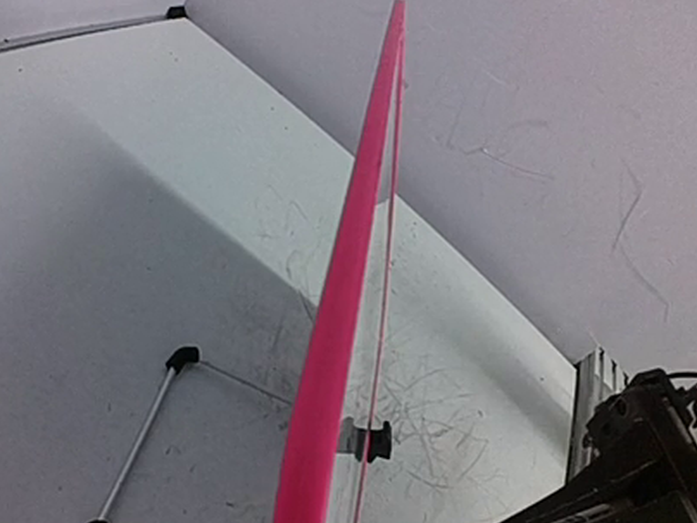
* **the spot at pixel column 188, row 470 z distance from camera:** 33 centimetres.
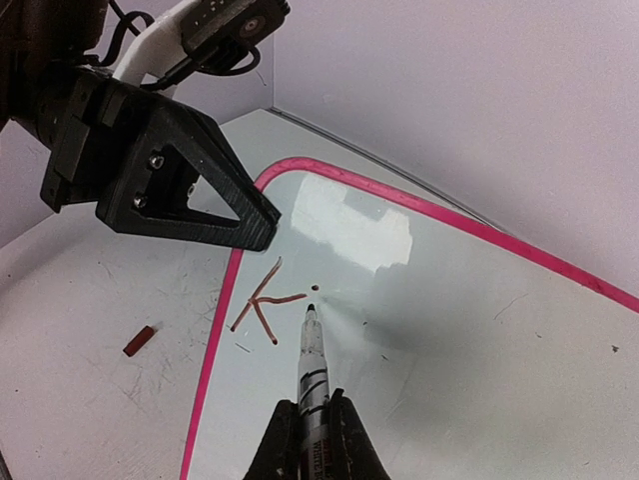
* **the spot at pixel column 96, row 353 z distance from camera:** 33 centimetres.
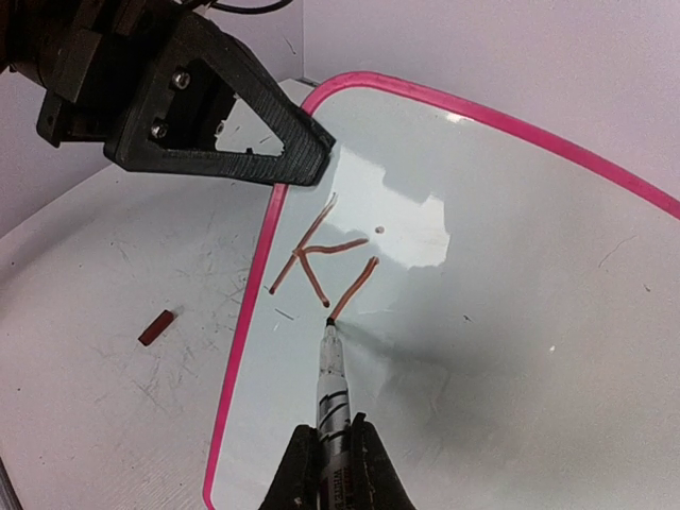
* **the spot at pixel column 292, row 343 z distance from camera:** 15 centimetres.
